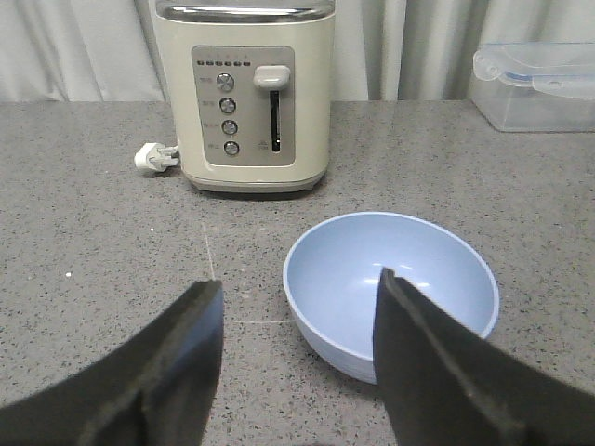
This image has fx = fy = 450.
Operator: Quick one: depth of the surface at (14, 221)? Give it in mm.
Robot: Roughly 431 mm.
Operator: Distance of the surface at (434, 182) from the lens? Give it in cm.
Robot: Estimated at 48.5 cm.
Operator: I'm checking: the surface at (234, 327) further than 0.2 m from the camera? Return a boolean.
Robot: True
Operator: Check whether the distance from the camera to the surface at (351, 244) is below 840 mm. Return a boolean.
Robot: True
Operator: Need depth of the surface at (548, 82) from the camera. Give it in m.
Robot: Around 0.528 m.
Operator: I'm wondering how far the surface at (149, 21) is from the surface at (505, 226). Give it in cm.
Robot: Estimated: 49.9 cm.
